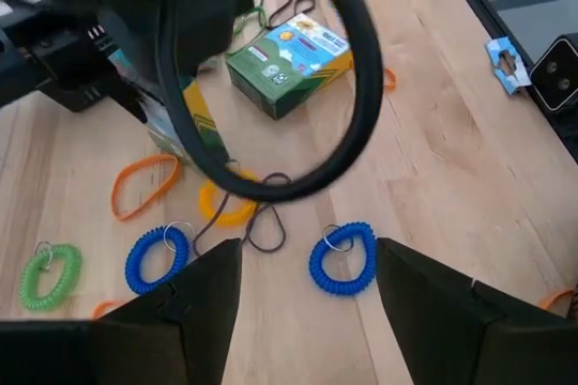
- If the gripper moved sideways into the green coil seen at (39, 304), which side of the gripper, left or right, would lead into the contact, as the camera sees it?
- left
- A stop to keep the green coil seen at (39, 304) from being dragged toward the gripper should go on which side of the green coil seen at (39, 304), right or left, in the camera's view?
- right
